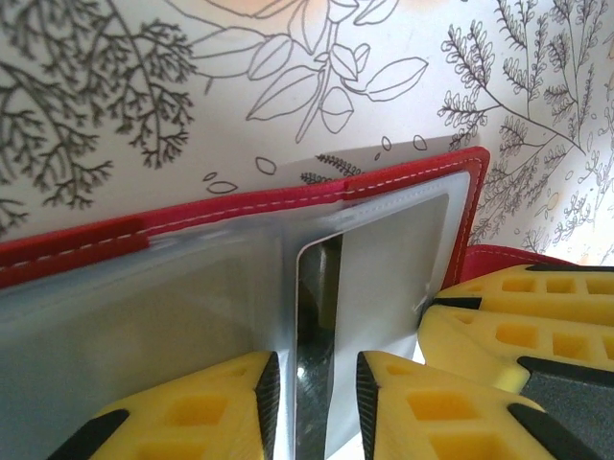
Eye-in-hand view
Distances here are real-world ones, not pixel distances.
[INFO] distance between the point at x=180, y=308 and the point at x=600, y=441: 0.10 m
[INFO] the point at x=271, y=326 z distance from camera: 0.09 m
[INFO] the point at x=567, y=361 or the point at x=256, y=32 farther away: the point at x=567, y=361
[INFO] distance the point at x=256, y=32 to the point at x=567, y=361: 0.10 m
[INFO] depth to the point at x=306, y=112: 0.08 m
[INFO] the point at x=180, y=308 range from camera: 0.07 m
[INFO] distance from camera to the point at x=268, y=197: 0.08 m
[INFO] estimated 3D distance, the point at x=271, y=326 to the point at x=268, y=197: 0.03 m
